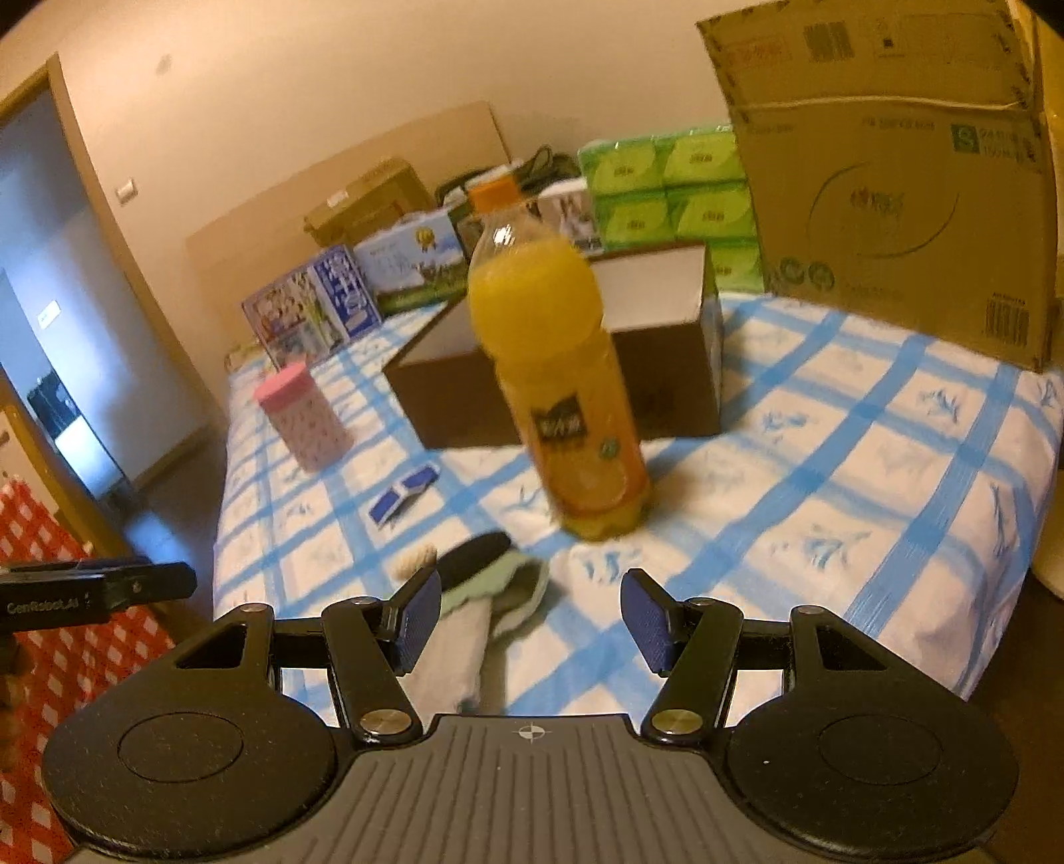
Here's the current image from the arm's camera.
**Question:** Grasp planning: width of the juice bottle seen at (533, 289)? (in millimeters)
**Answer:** 82 mm

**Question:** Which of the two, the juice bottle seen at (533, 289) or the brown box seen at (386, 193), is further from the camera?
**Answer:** the brown box

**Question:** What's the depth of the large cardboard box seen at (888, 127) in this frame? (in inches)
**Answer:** 12.3 in

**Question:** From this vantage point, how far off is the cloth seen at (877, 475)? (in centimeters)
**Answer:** 33.0 cm

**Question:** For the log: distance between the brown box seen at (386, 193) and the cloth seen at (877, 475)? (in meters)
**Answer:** 1.683 m

